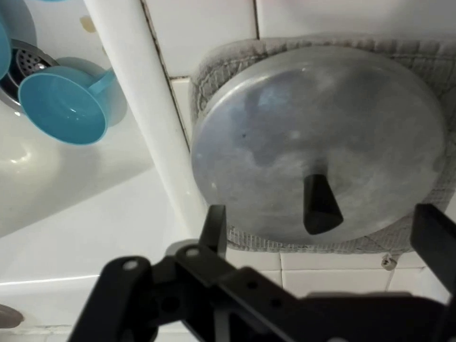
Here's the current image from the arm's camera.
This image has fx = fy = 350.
For my lab report, what is the width of the blue cup at pixel <65, 98>? 10.0 cm
Give your best guess for how wide the lid at pixel <318, 150> is. 14.1 cm
Tell me the distance from the viewpoint to the black knob at pixel <322, 216>. 18.6 cm
